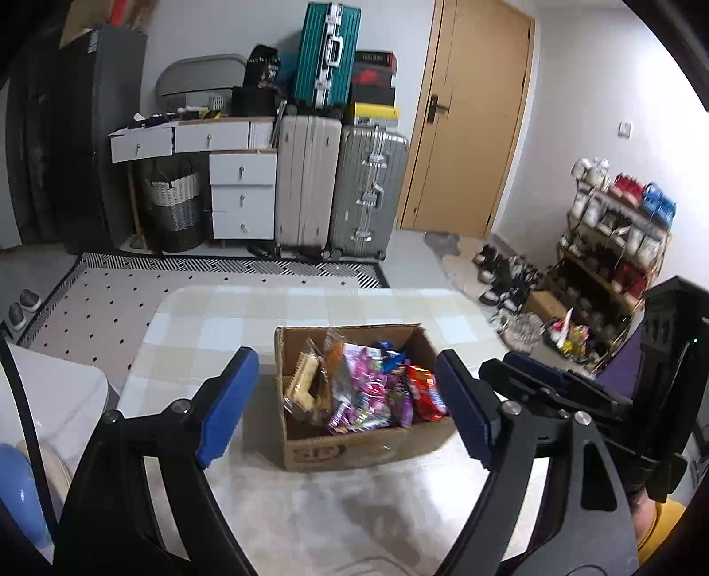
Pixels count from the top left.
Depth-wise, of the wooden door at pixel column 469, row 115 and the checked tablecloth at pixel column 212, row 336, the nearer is the checked tablecloth.
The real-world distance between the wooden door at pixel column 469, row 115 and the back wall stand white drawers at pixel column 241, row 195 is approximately 1.86 m.
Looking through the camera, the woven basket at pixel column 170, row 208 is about 1.33 m away.
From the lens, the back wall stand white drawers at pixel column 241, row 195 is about 1.41 m away.
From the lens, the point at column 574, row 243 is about 1.34 m away.
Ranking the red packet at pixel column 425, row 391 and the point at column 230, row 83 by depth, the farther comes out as the point at column 230, row 83.
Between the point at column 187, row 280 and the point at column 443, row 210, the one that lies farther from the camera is the point at column 443, row 210.
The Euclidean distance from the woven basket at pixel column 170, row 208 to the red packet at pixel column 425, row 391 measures 1.63 m.
